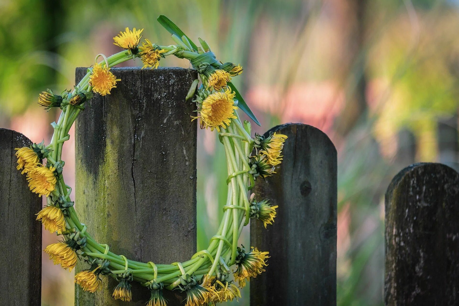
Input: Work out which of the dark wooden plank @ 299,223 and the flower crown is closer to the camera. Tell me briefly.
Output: The flower crown, I think.
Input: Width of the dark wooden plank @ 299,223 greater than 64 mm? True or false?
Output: true
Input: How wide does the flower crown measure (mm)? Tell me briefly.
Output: Just about 239 mm.
